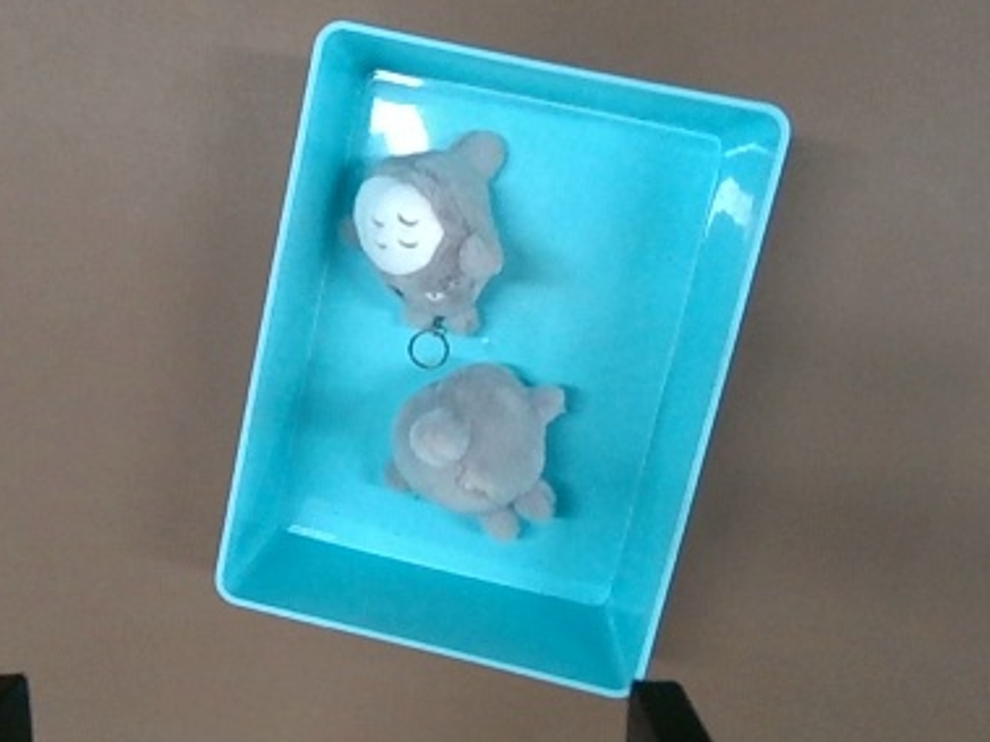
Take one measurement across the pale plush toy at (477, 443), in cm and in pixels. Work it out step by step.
Real size ≈ 9.0 cm
Edges: (398, 413), (542, 468)
Apparent size = √((542 - 398)² + (468 - 413)²) = 154 px
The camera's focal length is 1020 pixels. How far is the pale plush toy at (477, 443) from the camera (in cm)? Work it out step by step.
Distance from the camera = focal length · real size / apparent size = 1020 · 9.0 / 154 = 59.6 cm
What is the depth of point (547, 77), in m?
0.531
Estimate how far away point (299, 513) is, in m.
0.663
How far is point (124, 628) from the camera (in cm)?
69.1
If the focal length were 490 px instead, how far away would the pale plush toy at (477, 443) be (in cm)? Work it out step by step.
Distance from the camera = focal length · real size / apparent size = 490 · 9.0 / 154 = 28.6 cm
